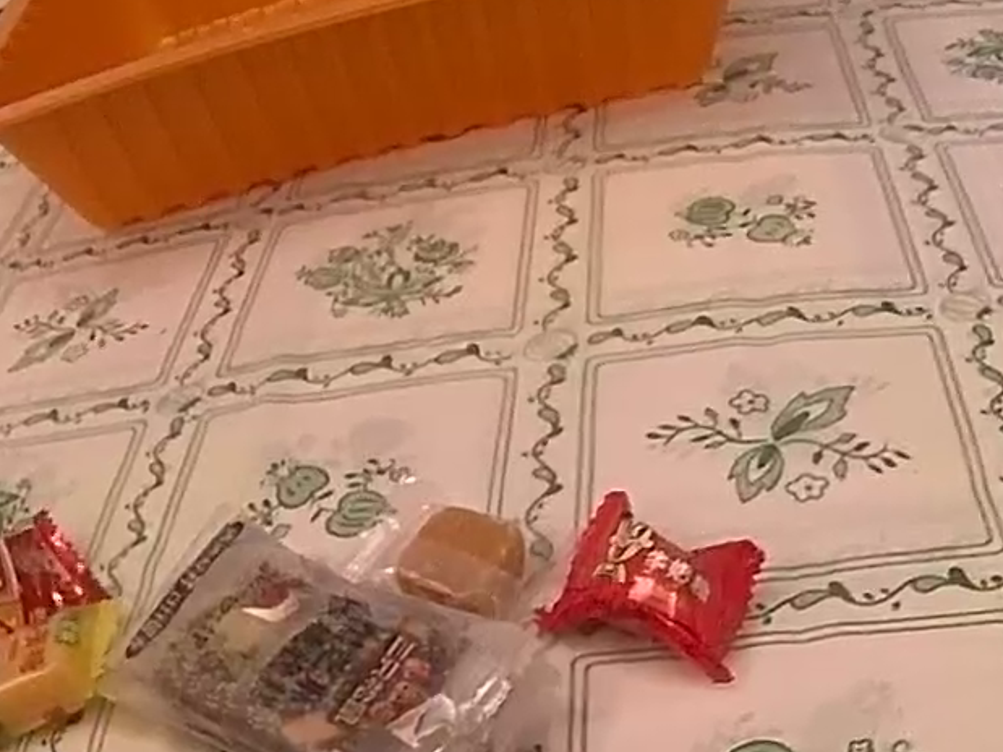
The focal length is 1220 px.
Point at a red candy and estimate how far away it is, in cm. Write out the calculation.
Position in the image: (681, 593)
Edge pixels: (572, 558), (748, 609)
Size in the image = sqrt((748 - 572)^2 + (609 - 558)^2) = 183 px
True size: about 3.5 cm
Depth = focal length * true size / size in the image = 1220 * 3.5 / 183 = 23.3 cm
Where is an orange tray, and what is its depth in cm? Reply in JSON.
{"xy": [248, 89], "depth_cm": 33.5}
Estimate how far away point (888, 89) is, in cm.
36.1
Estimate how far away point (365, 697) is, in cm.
20.3
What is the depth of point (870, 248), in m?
0.303
